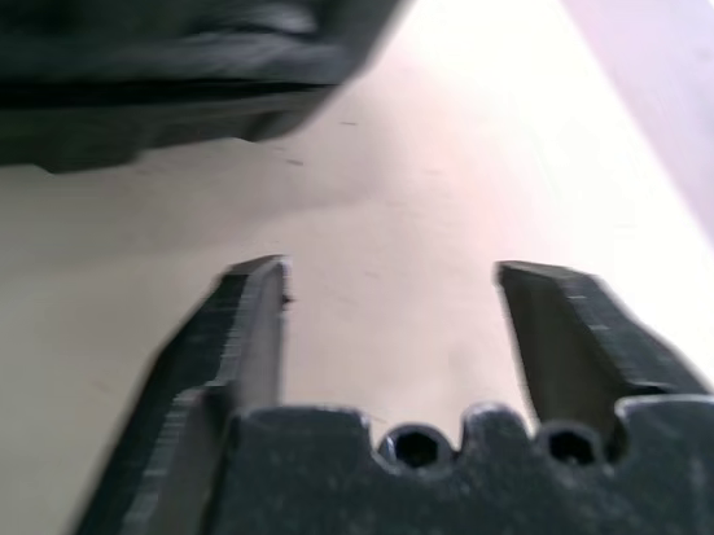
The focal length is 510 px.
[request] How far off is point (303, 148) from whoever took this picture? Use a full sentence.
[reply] In camera coordinates, point (303, 148) has a depth of 143mm.
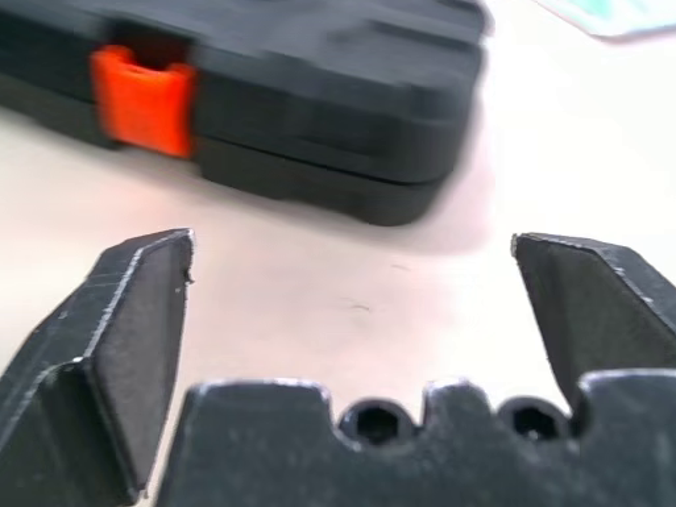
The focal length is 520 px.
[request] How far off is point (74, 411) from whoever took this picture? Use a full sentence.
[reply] In camera coordinates, point (74, 411) has a depth of 61mm.
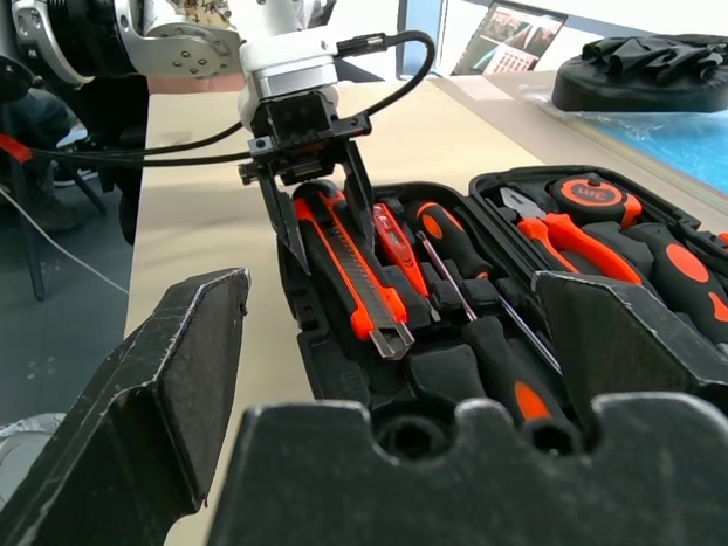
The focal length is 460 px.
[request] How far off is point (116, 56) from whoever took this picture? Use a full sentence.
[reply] In camera coordinates, point (116, 56) has a depth of 288mm.
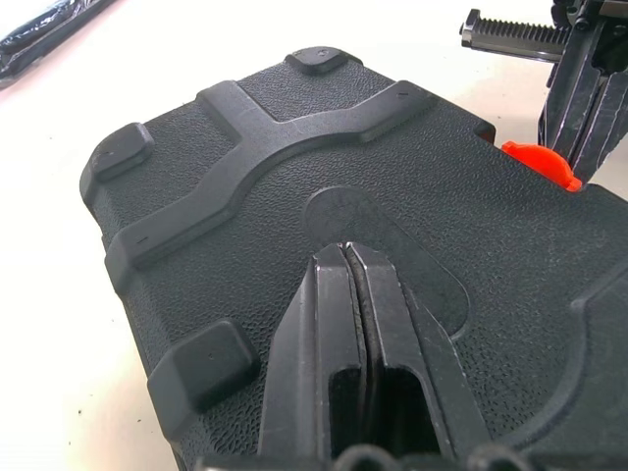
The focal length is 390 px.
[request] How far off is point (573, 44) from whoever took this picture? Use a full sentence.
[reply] In camera coordinates, point (573, 44) has a depth of 141mm.
